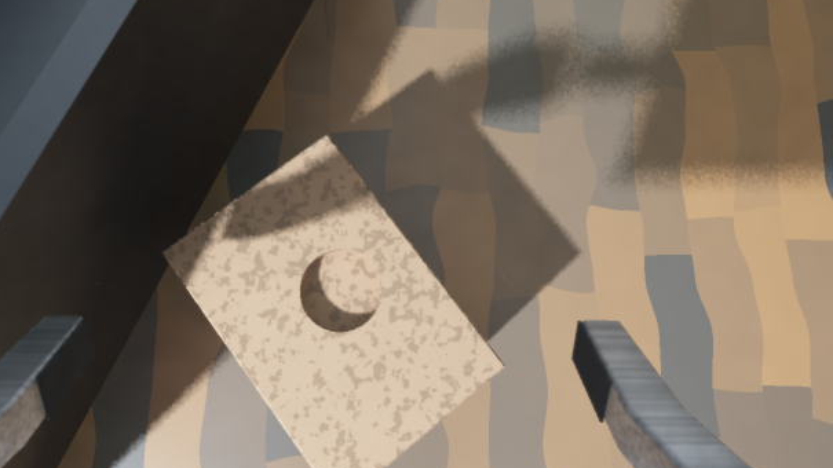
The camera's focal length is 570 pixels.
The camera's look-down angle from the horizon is 82 deg.
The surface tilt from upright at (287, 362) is 90 deg.
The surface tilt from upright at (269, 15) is 0 deg.
